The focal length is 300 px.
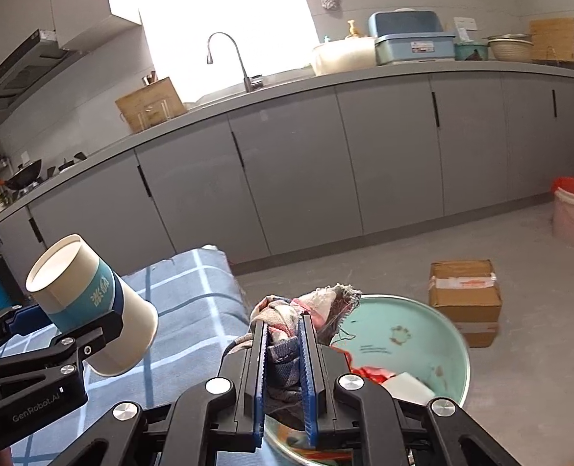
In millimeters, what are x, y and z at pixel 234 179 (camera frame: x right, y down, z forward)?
(-211, -216, 1193)

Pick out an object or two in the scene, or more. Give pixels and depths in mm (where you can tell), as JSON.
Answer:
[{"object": "crumpled rag", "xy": [307, 307]}, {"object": "green basin", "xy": [420, 322], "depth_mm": 313}, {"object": "faucet", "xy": [247, 82], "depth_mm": 1395}]

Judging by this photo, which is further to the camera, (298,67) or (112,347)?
(298,67)

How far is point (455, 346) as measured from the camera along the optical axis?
25.3 centimetres

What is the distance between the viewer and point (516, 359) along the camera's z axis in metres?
0.62

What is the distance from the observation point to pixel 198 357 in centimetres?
31.5

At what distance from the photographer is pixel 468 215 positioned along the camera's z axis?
127.0cm

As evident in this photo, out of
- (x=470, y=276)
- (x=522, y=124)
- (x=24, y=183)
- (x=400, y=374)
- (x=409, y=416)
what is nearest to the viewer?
(x=409, y=416)

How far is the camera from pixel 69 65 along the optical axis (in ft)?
4.49

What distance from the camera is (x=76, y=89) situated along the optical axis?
1450mm

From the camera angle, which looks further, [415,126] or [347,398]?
[415,126]

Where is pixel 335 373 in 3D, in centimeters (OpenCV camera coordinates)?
(1.5, 4.2, 8.3)

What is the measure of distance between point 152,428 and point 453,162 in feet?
4.55

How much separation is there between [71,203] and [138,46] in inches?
39.00

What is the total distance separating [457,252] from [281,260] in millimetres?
786

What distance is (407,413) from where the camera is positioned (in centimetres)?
6.7

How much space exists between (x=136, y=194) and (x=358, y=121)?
973 mm

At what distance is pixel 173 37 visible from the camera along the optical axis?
1.39 metres
